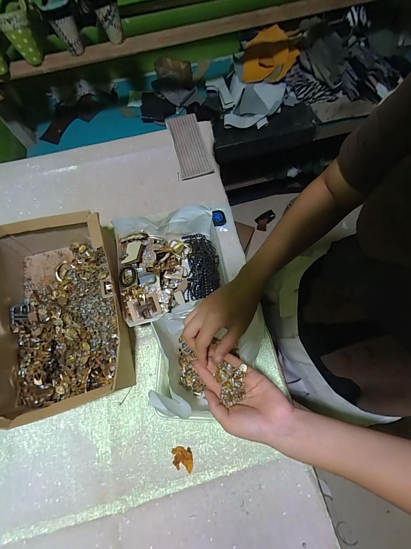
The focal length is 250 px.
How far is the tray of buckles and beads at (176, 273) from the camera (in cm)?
50.0
